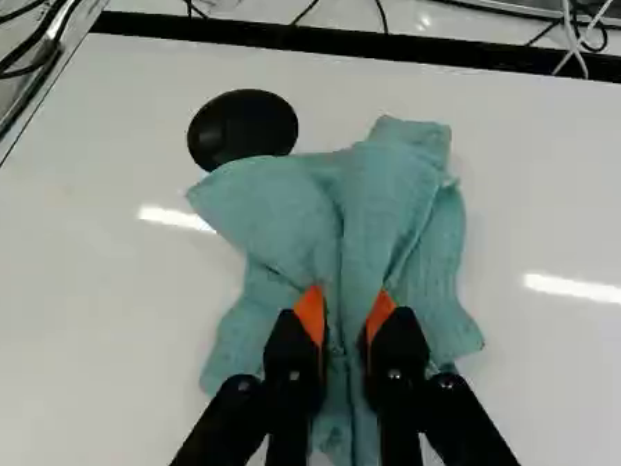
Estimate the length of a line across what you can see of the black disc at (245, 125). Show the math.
True size ≈ 8.8 cm
Endpoints: (187, 138), (295, 115)
Size in the image = √((295 - 187)² + (138 - 115)²) = 110 px
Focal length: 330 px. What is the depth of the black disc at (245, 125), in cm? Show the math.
Depth = focal length × true size / size in the image = 330 × 8.8 / 110 = 26.4 cm
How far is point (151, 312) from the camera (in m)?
0.209
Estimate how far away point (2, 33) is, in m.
0.370
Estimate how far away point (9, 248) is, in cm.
22.9
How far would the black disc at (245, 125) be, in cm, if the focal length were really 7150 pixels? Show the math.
Depth = focal length × true size / size in the image = 7150 × 8.8 / 110 = 572.0 cm
